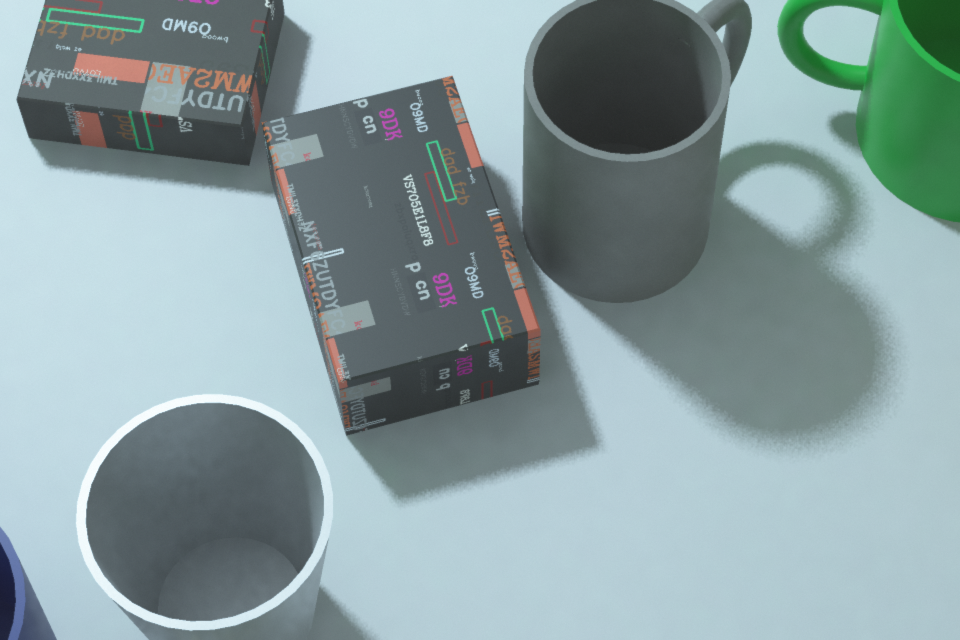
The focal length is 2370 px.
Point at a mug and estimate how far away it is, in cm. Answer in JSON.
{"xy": [626, 106], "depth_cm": 91.0}
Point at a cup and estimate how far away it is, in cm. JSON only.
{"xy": [209, 521], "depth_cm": 84.4}
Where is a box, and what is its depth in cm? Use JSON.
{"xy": [402, 255], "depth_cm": 86.3}
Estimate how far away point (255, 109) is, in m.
0.931
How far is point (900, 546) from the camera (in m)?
0.855
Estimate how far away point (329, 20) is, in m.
0.967
